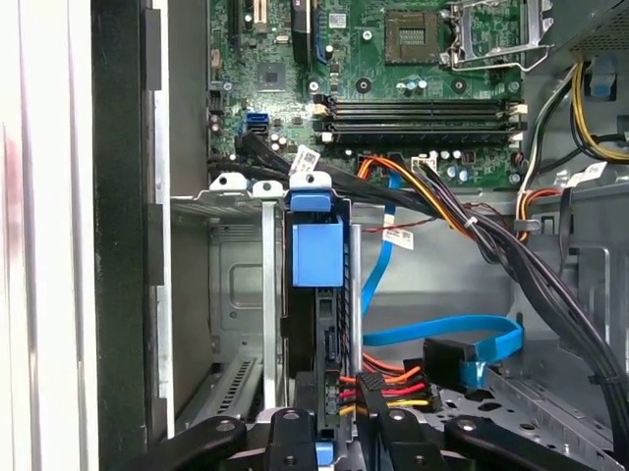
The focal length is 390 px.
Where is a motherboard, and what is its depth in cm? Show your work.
Position in the image: (350, 80)
Edges: (208, 94), (520, 94)
Apparent size = 520 - 208 = 312 px
Actual size ~ 24.4 cm
Depth = focal length * actual size / apparent size = 390 * 24.4 / 312 = 30.5 cm
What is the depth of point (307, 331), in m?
0.169
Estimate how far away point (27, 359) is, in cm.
32.2
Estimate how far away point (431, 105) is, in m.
0.299
